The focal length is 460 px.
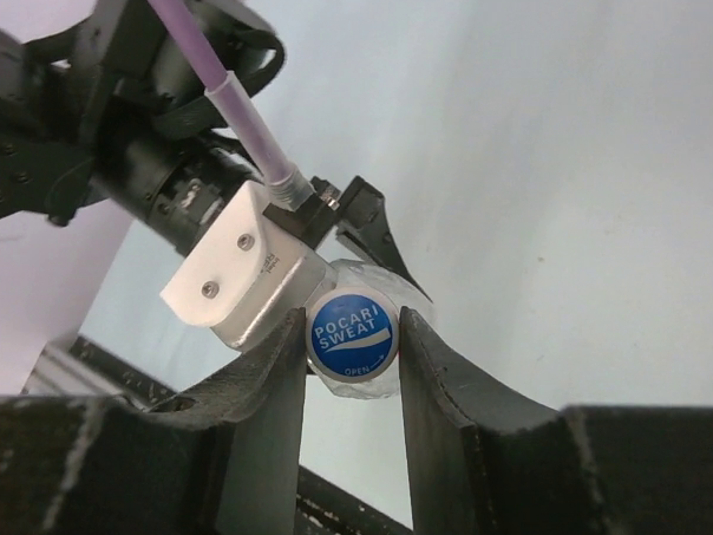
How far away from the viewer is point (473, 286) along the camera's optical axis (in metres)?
0.42

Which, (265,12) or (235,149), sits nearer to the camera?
(235,149)

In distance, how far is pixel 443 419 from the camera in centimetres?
7.3

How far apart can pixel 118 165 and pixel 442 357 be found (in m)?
0.19

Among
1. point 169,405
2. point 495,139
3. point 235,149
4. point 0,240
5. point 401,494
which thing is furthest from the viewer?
point 0,240

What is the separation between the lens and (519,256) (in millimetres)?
406

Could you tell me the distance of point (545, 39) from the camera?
1.551 feet

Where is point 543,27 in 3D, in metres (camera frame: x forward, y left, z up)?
(0.479, -0.197, 0.254)

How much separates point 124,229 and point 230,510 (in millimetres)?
795

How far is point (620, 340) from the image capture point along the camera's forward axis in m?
0.35

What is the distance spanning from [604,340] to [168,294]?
327 millimetres

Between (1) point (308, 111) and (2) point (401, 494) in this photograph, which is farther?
(1) point (308, 111)

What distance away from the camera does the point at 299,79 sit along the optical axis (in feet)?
2.08

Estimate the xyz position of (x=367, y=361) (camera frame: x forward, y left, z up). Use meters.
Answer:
(0.132, -0.003, -0.027)

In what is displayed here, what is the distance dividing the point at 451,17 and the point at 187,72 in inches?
17.72

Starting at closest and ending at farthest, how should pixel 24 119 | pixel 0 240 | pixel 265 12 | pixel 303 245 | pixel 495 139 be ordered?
pixel 303 245 < pixel 24 119 < pixel 495 139 < pixel 0 240 < pixel 265 12

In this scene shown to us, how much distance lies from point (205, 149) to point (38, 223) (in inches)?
22.36

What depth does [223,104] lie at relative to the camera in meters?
0.12

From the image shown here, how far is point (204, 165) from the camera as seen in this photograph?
0.733ft

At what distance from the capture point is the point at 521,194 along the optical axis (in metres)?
0.43

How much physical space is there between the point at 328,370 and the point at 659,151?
15.13 inches

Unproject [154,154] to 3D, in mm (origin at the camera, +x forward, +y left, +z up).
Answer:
(218, 98, 55)

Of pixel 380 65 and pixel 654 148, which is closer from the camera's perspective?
pixel 654 148
